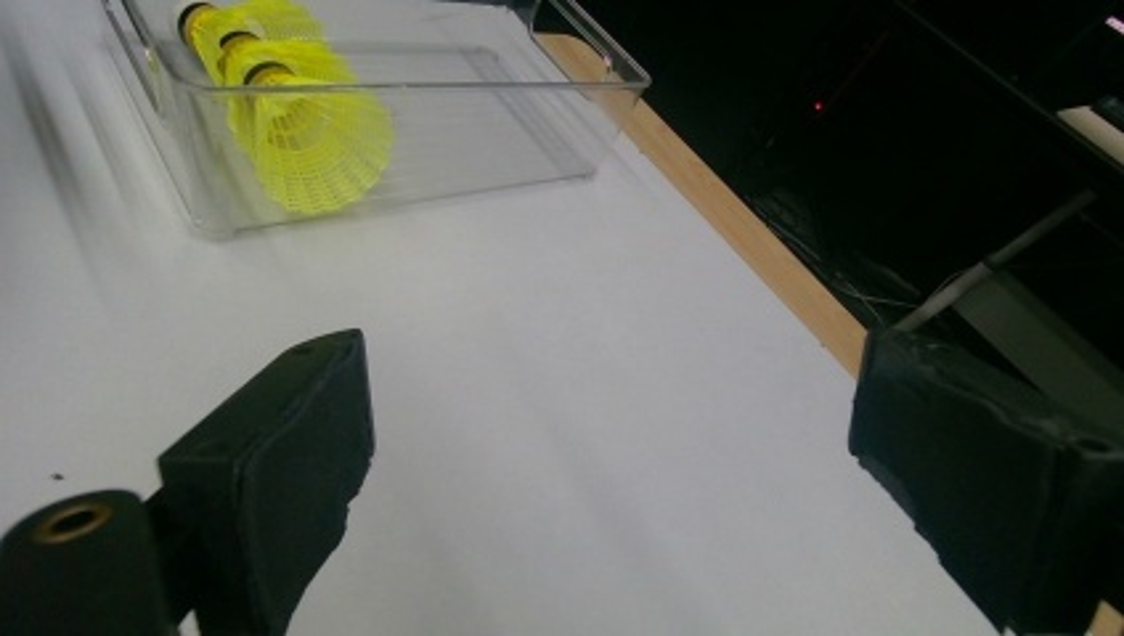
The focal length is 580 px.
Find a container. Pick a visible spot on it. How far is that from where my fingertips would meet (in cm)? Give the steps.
Where the fingertips would meet: pixel (605, 362), depth ≈ 11.2 cm
Container: pixel (528, 125), depth ≈ 31.6 cm
Ahead = object depth - fingertip depth = 31.6 - 11.2 = 20.4 cm
Right of the fingertips ≈ -2.6 cm
Down from the fingertips ≈ -11.5 cm
Straight-line distance = √(ahead² + right² + down²) = √(20.4² + (-2.6)² + (-11.5)²) = 23.6 cm
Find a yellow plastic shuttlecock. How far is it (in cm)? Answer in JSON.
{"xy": [311, 125], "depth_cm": 23.6}
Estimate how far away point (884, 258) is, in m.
1.614
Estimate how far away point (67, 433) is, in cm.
18.9
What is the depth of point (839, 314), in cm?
45.6
